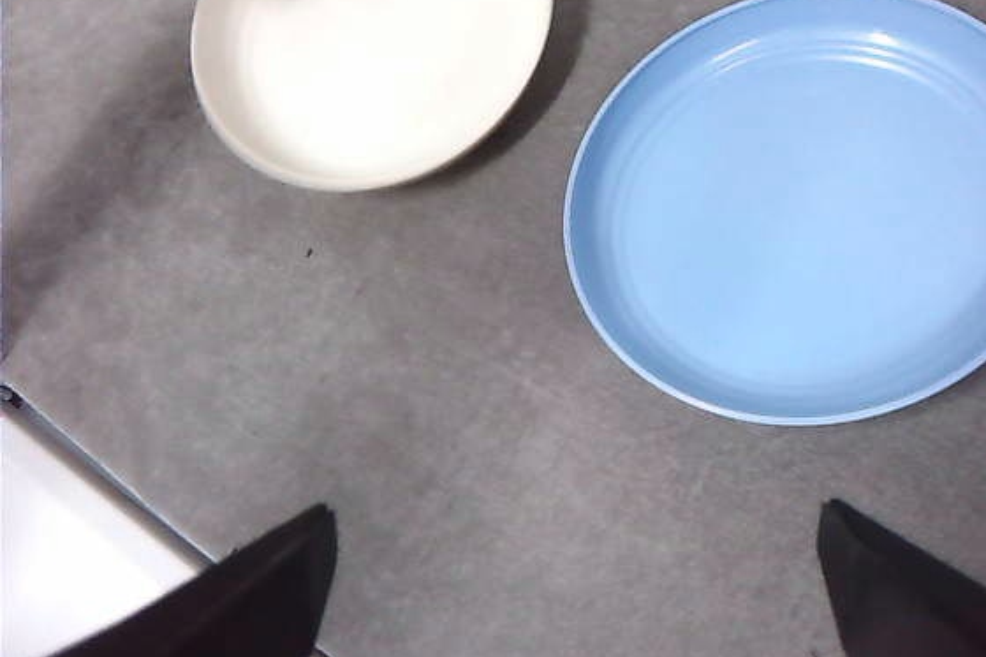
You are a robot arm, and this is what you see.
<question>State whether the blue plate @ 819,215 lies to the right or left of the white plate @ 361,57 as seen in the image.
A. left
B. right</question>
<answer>B.</answer>
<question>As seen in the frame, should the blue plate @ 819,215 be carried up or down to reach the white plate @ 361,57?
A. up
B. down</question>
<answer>A.</answer>
